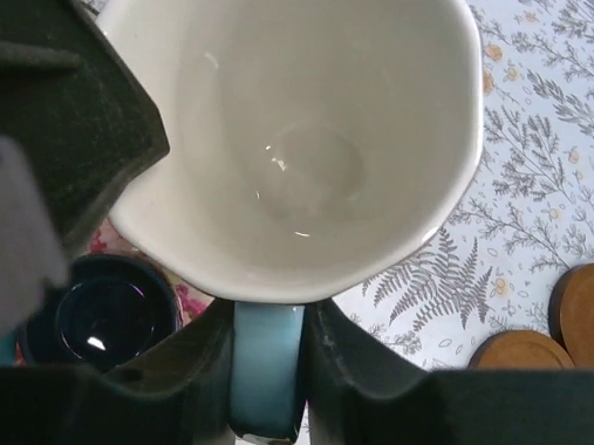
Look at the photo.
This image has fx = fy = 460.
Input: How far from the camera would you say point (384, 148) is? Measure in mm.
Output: 119 millimeters
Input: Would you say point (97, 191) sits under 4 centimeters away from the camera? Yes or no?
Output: No
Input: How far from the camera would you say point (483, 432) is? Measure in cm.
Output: 3.2 centimeters
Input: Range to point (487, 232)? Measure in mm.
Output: 401 millimeters
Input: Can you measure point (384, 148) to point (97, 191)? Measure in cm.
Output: 7.3 centimeters
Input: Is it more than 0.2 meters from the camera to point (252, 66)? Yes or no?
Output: No
